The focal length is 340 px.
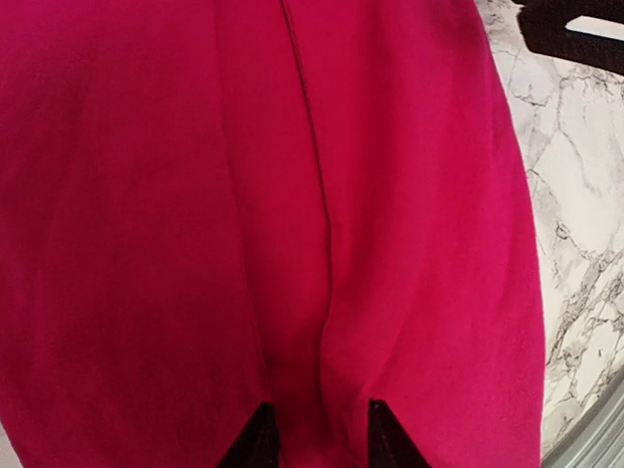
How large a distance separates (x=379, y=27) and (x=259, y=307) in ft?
0.375

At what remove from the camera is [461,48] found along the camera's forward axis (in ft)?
0.421

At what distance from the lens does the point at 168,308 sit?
97mm

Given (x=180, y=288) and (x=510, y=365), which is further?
(x=510, y=365)

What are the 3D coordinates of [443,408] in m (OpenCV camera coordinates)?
(0.051, 0.068, 0.114)

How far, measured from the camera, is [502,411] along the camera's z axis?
121mm

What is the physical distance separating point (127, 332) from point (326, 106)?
99 mm

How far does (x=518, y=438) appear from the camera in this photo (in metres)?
0.123

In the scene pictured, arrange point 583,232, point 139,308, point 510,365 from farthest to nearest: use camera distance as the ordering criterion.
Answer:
point 583,232 → point 510,365 → point 139,308

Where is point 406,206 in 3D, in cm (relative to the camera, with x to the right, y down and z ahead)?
(3.2, -0.9, 11.2)

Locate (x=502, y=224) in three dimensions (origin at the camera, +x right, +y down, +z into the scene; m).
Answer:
(0.080, -0.004, 0.127)

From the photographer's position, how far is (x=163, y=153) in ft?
0.323

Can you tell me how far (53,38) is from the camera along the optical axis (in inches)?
3.52

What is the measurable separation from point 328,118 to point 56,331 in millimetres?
117

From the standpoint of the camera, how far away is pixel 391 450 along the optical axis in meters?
0.064

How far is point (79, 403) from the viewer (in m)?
0.088

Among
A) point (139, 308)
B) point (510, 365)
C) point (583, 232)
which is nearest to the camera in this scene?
point (139, 308)

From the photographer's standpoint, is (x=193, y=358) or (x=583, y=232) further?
(x=583, y=232)

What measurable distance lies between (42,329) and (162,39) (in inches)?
4.24

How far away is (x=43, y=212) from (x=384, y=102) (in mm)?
124

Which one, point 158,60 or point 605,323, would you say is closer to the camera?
point 158,60

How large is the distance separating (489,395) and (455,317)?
43 mm

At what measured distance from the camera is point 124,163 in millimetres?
96
